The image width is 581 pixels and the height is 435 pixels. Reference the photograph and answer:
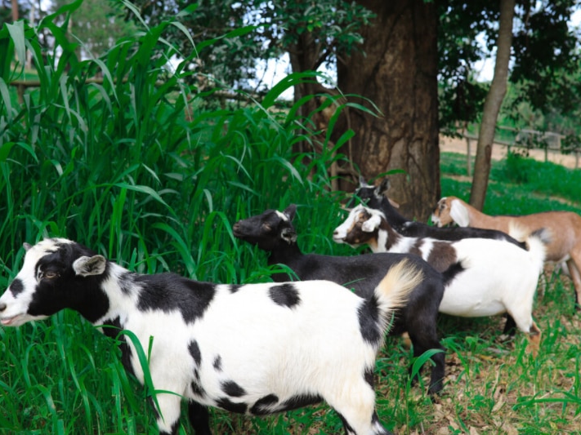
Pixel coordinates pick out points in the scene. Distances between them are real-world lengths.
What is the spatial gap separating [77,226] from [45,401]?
86 cm

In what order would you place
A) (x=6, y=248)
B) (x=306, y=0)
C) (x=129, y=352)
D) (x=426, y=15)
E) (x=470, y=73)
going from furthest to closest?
1. (x=470, y=73)
2. (x=426, y=15)
3. (x=306, y=0)
4. (x=6, y=248)
5. (x=129, y=352)

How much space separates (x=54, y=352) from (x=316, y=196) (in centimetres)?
240

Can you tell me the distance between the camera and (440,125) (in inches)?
322

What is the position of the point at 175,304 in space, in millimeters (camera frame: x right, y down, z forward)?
(-466, 350, 2593)

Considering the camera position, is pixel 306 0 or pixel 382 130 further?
pixel 382 130

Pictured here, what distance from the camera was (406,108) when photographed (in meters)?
6.22

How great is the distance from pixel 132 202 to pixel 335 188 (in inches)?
135

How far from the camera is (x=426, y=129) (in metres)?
6.33

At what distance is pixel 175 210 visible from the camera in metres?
3.57

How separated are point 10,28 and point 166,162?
117cm

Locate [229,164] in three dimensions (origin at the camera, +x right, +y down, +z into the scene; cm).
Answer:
(-38, -33, 402)

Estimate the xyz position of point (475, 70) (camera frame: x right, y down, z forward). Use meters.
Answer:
(2.42, -1.93, 8.34)

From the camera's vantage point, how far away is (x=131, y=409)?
9.21 ft

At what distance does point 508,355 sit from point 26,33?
350 cm

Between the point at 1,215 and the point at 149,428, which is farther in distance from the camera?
the point at 1,215

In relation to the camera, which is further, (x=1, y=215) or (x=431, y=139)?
(x=431, y=139)

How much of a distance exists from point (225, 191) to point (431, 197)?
318 centimetres

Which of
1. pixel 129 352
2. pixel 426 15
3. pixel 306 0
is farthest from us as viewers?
pixel 426 15

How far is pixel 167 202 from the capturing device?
3599mm

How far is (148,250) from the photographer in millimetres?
3499

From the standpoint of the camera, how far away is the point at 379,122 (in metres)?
6.23

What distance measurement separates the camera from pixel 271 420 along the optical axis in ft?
10.3
